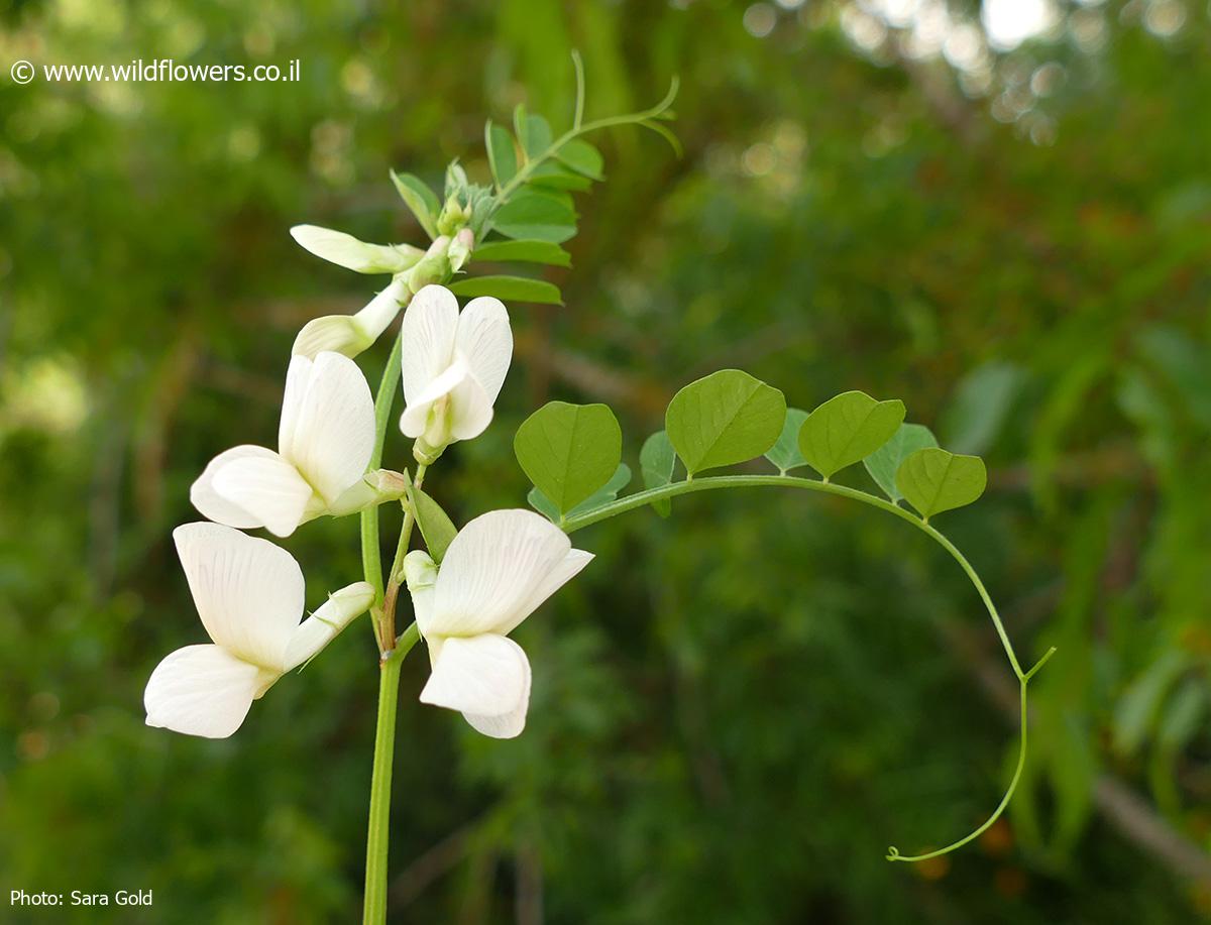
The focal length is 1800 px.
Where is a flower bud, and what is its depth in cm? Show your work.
Position in the image: (352, 325)
Edges: (292, 355), (410, 295)
Size in the image = sqrt((410 - 292)**2 + (355 - 295)**2) = 132 px
True size ~ 1.5 cm
Distance = focal length * true size / size in the image = 1800 * 1.5 / 132 = 20.5 cm
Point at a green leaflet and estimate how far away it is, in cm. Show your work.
Position in the image: (725, 421)
Edges: (668, 439), (785, 399)
Size in the image = sqrt((785 - 668)**2 + (439 - 399)**2) = 124 px
True size ~ 1.4 cm
Distance = focal length * true size / size in the image = 1800 * 1.4 / 124 = 20.3 cm
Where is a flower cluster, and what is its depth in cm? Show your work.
Position in the image: (347, 487)
Edges: (220, 737), (467, 229)
Size in the image = sqrt((467 - 220)**2 + (737 - 229)**2) = 565 px
True size ~ 5.7 cm
Distance = focal length * true size / size in the image = 1800 * 5.7 / 565 = 18.2 cm
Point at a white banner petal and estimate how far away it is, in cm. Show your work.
Position in the image: (332, 427)
Edges: (326, 501), (339, 354)
Size in the image = sqrt((339 - 326)**2 + (501 - 354)**2) = 148 px
True size ~ 1.5 cm
Distance = focal length * true size / size in the image = 1800 * 1.5 / 148 = 18.2 cm
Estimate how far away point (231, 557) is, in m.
0.178
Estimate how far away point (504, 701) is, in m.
0.165
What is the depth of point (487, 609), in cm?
17.6
